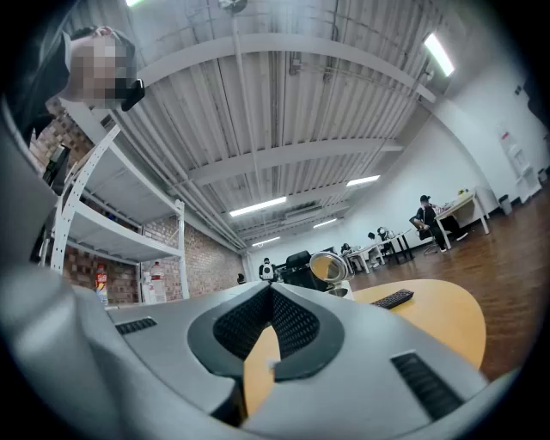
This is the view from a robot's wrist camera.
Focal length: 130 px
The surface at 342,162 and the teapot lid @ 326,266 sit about 3.2 m from each other.
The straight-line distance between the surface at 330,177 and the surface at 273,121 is 2.3 m.
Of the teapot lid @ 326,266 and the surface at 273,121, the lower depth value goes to the teapot lid @ 326,266.
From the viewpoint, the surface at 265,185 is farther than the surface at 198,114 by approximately 1.6 m.
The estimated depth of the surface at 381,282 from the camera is 2.0 m.
